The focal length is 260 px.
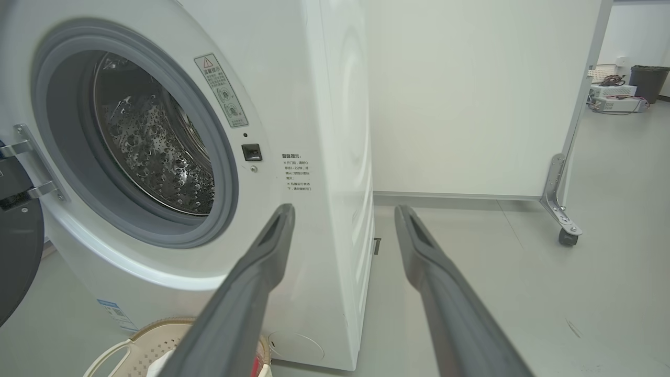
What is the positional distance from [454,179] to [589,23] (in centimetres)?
52.3

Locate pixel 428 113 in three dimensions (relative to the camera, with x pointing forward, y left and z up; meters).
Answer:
(0.804, -0.304, 0.292)

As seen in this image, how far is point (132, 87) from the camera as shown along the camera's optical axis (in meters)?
0.459

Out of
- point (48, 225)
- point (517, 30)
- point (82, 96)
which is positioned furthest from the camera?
point (517, 30)

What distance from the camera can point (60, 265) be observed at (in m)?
0.945

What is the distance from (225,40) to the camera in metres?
0.246

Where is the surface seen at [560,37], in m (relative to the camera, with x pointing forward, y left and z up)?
(0.638, -0.600, 0.441)

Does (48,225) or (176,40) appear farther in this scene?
(48,225)

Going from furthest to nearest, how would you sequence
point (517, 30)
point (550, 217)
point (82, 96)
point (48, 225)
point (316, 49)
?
point (550, 217)
point (517, 30)
point (48, 225)
point (82, 96)
point (316, 49)

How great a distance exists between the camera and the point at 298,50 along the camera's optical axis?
0.764 feet

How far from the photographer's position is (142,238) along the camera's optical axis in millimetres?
435

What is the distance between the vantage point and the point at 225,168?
326mm

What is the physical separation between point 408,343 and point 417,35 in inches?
31.51

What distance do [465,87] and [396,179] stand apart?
13.94 inches

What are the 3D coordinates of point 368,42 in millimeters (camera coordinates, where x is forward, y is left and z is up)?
(747, -107, 478)

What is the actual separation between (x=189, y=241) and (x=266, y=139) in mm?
241

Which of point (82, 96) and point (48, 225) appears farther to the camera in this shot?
point (48, 225)

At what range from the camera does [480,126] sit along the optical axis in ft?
2.590

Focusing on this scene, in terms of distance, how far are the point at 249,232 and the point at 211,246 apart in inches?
3.46

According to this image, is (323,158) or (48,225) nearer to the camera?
(323,158)

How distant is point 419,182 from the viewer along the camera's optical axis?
0.927 metres

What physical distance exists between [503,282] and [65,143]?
37.91 inches

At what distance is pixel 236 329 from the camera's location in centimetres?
5.9
